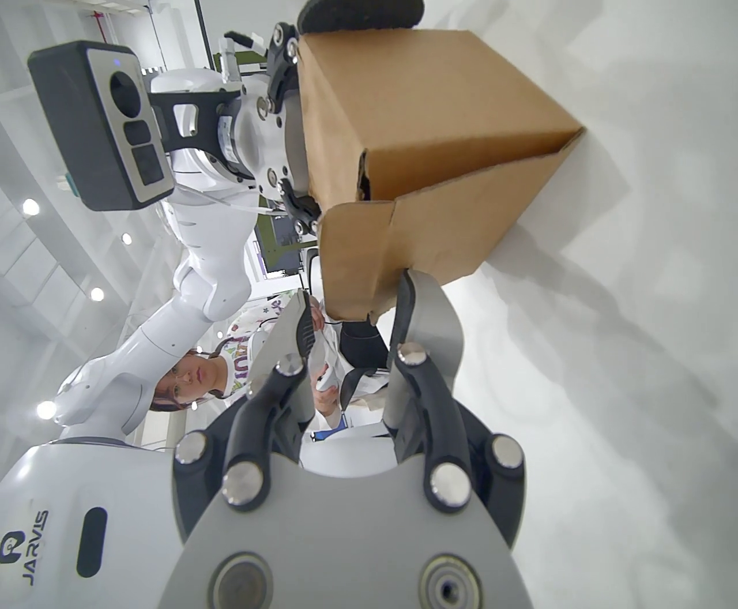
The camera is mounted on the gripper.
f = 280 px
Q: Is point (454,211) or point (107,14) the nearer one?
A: Point (454,211).
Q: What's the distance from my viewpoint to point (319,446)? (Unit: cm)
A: 48.2 centimetres.
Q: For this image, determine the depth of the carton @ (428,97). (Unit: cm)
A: 8.7 centimetres.
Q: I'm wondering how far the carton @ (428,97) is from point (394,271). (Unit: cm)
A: 6.1 centimetres.
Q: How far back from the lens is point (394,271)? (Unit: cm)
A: 11.2 centimetres.
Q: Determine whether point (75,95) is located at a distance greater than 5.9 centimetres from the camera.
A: Yes.
